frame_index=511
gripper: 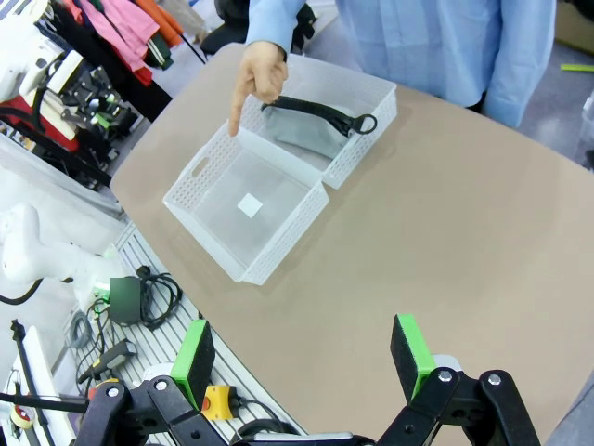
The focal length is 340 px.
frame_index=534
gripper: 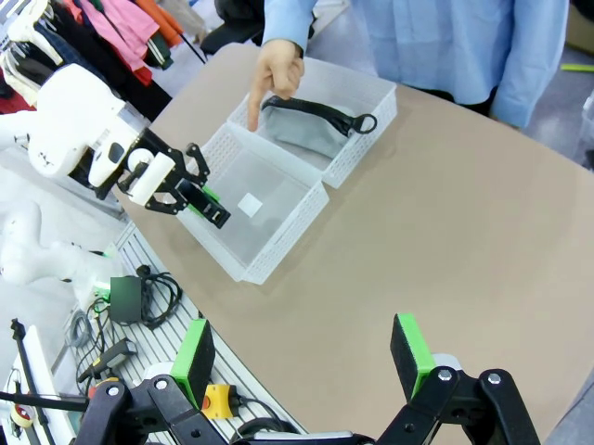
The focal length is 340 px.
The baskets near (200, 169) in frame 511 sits 72.6 cm from the camera.
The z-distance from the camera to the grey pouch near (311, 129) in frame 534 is 59.9 cm.
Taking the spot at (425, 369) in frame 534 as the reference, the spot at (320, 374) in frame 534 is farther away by 37.4 cm.
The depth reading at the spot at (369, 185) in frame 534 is 56.5 cm.
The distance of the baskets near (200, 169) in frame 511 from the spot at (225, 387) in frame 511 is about 47.5 cm.
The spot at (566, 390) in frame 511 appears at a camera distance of 31.3 cm.
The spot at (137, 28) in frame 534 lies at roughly 147.4 cm from the camera.
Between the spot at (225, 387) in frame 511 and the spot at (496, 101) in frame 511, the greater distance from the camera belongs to the spot at (225, 387) in frame 511.
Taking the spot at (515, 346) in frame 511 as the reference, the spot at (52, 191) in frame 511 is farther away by 114.4 cm.
